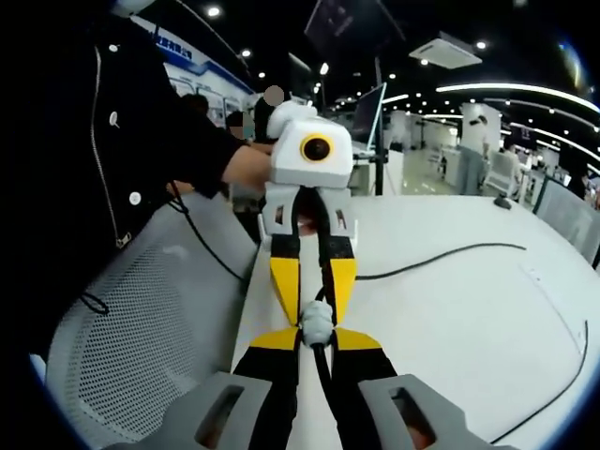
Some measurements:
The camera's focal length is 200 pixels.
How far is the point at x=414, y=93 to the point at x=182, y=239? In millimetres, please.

6073

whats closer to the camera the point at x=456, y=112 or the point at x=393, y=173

point at x=393, y=173

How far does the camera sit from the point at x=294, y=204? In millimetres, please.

183

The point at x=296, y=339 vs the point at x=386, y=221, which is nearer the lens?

point at x=296, y=339

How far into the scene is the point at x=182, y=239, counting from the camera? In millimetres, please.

233

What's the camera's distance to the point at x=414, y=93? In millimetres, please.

3827

